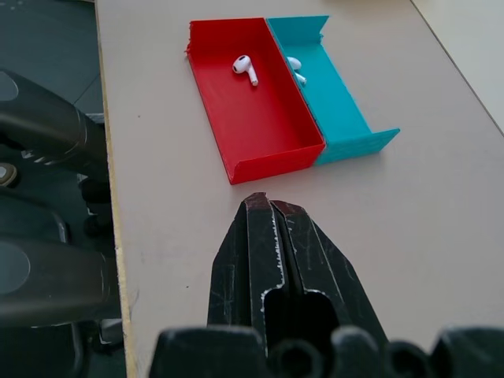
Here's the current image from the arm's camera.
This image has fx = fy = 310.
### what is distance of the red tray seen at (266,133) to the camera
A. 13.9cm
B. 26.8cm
B

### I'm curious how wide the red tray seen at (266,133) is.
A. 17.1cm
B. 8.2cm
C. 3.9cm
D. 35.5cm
B

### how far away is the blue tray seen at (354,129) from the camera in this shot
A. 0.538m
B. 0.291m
B

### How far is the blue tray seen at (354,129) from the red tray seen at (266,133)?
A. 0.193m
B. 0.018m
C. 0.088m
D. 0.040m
C

